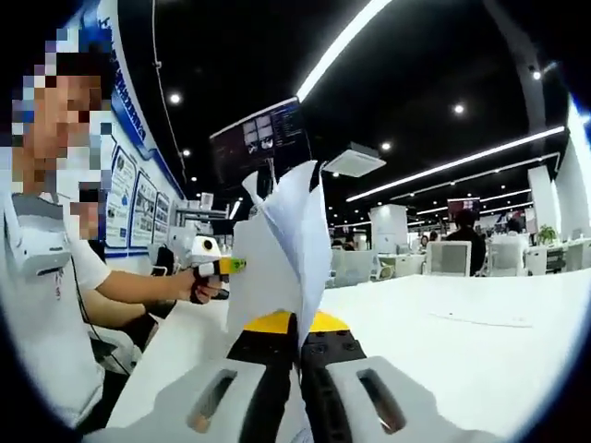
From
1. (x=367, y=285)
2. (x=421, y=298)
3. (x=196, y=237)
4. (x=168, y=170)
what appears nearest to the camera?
(x=196, y=237)

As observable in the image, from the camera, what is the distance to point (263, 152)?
2.911ft

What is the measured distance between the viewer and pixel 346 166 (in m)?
3.524

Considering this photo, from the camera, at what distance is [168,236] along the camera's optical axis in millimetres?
3717

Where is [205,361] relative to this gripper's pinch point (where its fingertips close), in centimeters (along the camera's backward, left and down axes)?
(-7.2, 13.7, 13.7)

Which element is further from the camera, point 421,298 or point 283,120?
point 283,120

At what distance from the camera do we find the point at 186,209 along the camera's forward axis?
14.274 ft

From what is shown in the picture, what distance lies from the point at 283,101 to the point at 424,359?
99.0 centimetres

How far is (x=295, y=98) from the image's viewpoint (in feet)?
2.449

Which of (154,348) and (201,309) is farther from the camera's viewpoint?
(201,309)

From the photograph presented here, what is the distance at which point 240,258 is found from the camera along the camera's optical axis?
12.76 inches

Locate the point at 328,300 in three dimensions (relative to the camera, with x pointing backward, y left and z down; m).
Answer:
(-0.588, -0.105, 0.246)

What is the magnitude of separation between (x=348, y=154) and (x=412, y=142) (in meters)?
1.431

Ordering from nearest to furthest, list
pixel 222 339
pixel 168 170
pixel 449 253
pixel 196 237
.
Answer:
1. pixel 222 339
2. pixel 196 237
3. pixel 449 253
4. pixel 168 170

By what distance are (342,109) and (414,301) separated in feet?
9.286

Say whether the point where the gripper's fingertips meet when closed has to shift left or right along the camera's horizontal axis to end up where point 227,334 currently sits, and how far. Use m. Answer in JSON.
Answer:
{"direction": "left", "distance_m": 0.137}

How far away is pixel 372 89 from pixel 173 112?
303.6 centimetres

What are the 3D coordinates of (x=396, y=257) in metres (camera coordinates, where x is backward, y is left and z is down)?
(-3.360, -1.944, 0.636)

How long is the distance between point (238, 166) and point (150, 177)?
2661mm

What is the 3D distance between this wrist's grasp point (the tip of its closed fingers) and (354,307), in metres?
0.431

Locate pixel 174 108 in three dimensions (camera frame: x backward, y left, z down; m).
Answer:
(-2.221, 1.923, -1.831)

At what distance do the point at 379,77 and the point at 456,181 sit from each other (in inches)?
161.80

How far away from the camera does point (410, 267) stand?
3.117 meters

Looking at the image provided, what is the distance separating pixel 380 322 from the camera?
0.362 metres

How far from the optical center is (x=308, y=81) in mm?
1622

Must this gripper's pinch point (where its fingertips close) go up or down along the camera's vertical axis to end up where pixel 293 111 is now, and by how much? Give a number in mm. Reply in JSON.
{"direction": "up", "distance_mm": 565}

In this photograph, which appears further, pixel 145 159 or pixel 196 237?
pixel 145 159
